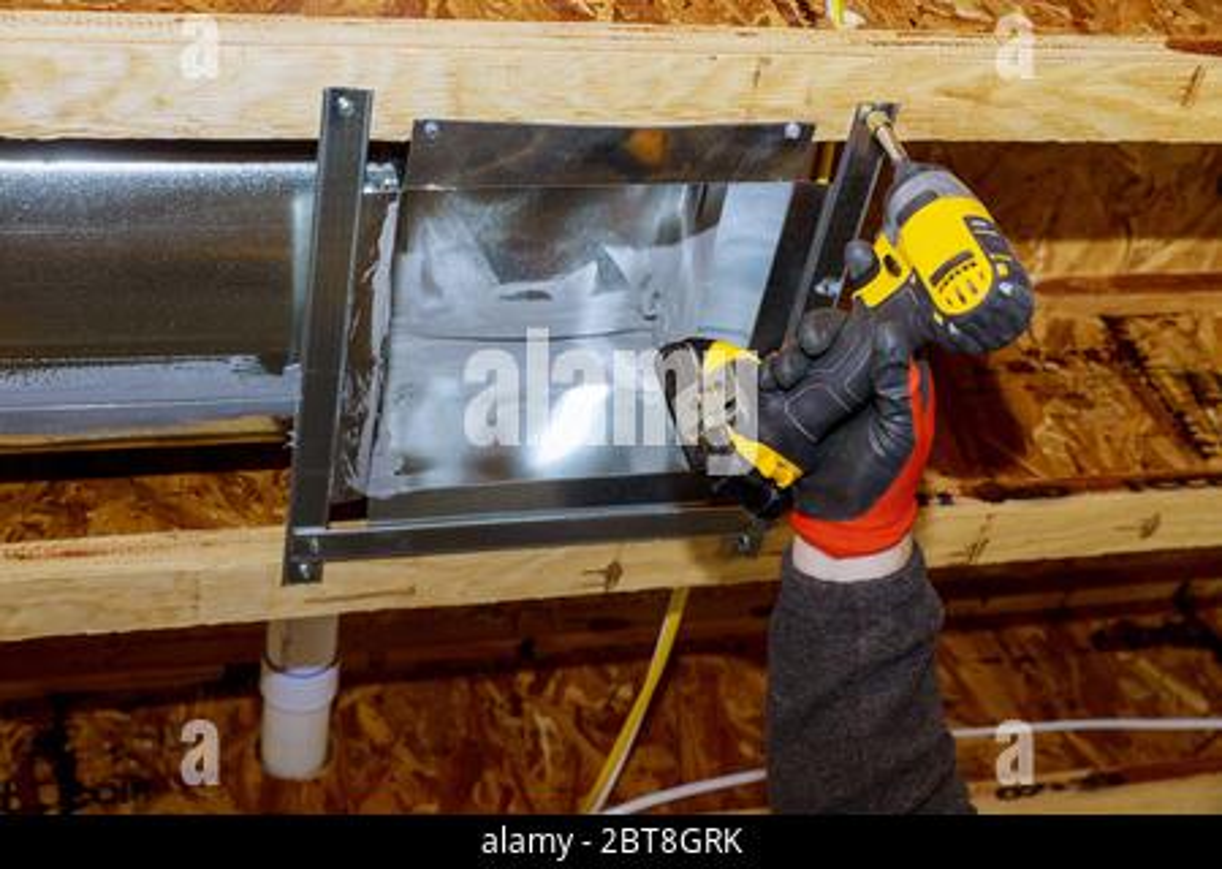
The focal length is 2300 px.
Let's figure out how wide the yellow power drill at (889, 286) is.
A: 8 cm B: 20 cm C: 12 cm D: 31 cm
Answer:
A: 8 cm
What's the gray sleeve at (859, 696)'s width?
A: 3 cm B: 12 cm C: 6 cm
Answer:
B: 12 cm
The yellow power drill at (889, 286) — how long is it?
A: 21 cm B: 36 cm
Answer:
A: 21 cm
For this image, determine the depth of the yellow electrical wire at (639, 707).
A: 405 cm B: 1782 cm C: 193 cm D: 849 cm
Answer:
C: 193 cm
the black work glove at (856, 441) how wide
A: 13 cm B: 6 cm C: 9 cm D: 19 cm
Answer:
C: 9 cm
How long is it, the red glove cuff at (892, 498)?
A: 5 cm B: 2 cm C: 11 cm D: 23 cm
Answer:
C: 11 cm
